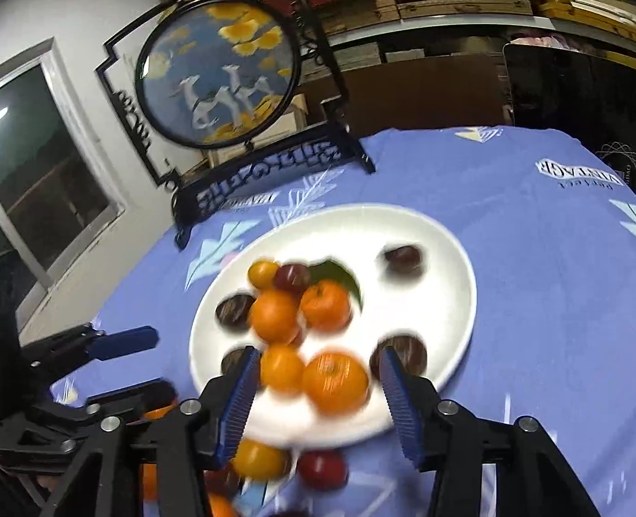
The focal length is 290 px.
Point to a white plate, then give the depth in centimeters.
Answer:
[435,297], 22.2 centimeters

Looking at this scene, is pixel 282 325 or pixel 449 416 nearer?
pixel 449 416

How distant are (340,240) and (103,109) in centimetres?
147.3

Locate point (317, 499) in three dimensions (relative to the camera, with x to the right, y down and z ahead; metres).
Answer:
(-0.001, 0.158, 0.140)

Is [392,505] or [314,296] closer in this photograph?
[392,505]

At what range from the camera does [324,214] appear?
13.28 inches

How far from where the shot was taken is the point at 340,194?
452 mm

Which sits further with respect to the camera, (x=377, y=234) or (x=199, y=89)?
(x=199, y=89)

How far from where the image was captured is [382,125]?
1.115m

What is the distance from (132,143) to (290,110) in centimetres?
89.2

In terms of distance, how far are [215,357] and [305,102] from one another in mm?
1225

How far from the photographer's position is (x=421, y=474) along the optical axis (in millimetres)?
133

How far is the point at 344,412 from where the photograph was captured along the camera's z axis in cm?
16.5

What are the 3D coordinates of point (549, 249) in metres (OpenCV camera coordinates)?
(0.233, -0.015, 0.219)

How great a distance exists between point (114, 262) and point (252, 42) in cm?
124.1

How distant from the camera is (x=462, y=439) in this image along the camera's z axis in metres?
0.058

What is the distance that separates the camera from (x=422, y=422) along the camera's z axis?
0.230 ft

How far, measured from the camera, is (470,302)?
181 millimetres

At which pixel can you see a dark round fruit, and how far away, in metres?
(403, 259), 0.244 metres

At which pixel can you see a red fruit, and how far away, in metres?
(321, 467), 0.140 metres
